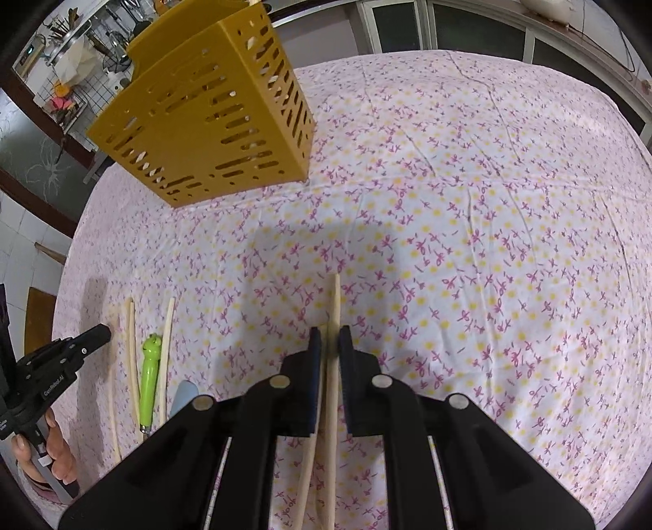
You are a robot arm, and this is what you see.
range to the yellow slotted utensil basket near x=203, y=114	12 cm.
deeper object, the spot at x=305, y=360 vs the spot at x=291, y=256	The spot at x=291, y=256.
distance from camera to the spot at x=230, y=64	9 cm.
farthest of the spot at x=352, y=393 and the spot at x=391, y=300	The spot at x=391, y=300.
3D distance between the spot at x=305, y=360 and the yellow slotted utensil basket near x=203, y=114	15 cm.
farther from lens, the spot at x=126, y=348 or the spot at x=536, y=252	The spot at x=126, y=348.
